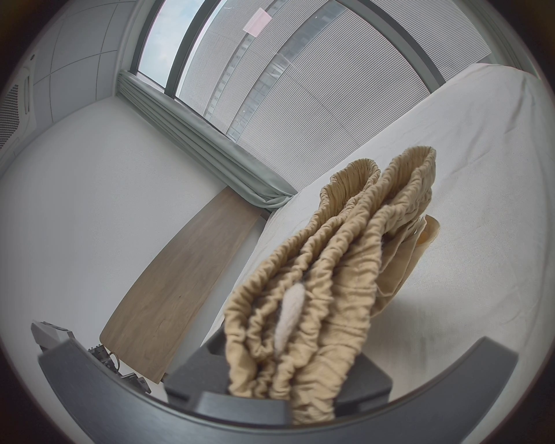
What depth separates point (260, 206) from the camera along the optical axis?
1.263 meters

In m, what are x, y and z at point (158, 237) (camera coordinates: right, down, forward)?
(-0.751, 0.097, 0.799)

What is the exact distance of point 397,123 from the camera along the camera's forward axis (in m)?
0.557

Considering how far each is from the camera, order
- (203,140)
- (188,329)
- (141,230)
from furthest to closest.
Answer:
1. (203,140)
2. (141,230)
3. (188,329)

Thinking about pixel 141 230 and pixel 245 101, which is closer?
pixel 141 230

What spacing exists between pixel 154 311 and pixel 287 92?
5.068 ft

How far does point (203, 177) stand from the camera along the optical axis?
3.938 feet

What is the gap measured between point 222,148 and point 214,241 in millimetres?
714

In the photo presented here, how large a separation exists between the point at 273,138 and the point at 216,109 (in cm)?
56.5

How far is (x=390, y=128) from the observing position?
590 millimetres

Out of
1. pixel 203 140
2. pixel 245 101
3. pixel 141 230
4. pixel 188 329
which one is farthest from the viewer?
pixel 203 140

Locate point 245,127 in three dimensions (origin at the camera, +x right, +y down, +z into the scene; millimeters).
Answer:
(-247, -753, 1055)

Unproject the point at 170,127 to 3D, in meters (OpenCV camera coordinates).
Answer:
(-0.939, -0.837, 1.012)

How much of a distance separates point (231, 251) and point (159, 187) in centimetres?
73.4

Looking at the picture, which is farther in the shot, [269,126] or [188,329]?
[269,126]

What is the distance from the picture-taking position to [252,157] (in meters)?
1.130

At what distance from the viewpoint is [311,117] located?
87.0 cm

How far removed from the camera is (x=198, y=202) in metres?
1.075

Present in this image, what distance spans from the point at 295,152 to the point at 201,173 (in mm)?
827

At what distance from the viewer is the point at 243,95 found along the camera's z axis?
0.885 metres

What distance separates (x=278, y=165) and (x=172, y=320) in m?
1.286

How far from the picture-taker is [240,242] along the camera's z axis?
1097mm
